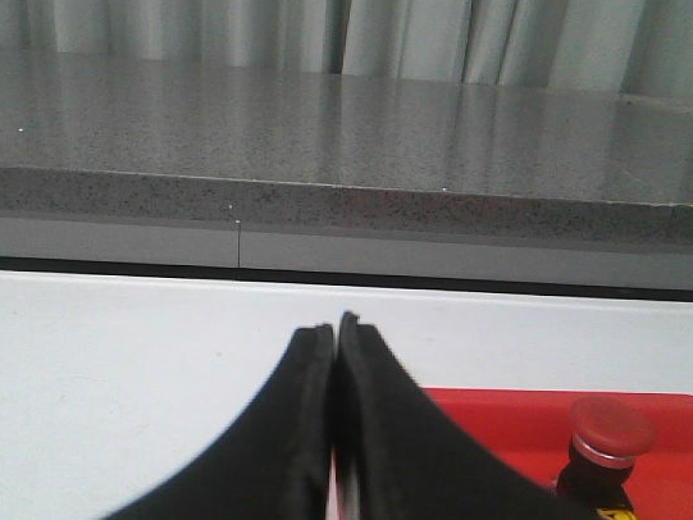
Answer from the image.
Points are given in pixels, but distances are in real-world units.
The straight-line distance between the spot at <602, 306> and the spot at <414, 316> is 18.1 centimetres.
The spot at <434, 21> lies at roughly 106.9 centimetres from the camera.
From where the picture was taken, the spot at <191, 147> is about 61.0 centimetres away.
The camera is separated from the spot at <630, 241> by 56.9 centimetres.
